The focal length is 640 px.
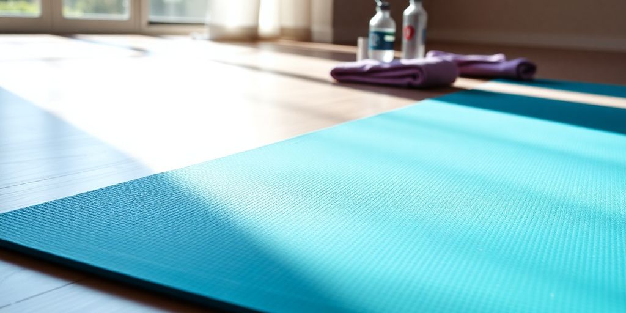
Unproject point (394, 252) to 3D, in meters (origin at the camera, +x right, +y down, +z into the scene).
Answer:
(0.08, 0.10, 0.66)

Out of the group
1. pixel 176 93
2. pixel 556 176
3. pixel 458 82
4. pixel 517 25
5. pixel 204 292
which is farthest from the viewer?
pixel 517 25

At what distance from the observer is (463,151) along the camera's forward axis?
3.81 feet

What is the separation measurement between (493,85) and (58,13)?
274cm

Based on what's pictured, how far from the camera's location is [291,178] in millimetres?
919

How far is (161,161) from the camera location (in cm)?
101

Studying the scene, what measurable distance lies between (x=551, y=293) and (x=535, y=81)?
208 centimetres

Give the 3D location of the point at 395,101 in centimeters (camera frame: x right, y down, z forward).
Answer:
(23, -16, 181)

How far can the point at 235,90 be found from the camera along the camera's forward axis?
1.86 meters

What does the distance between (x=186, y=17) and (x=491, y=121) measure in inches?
143

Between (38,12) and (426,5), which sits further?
(426,5)

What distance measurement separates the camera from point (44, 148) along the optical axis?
1044mm

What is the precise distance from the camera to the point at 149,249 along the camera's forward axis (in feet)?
2.09

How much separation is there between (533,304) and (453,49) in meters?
4.00

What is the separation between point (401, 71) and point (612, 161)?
1.04 metres

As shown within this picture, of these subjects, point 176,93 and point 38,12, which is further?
point 38,12

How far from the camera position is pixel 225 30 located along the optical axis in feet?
13.7

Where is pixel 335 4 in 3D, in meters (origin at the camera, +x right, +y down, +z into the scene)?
(0.17, -1.14, 4.81)

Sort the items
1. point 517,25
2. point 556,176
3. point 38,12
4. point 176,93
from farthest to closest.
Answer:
point 517,25, point 38,12, point 176,93, point 556,176

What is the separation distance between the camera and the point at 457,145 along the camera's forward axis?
121 centimetres

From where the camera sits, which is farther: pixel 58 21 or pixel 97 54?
pixel 58 21

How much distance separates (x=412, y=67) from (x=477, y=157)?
1.01 metres

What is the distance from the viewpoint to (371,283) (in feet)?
1.92
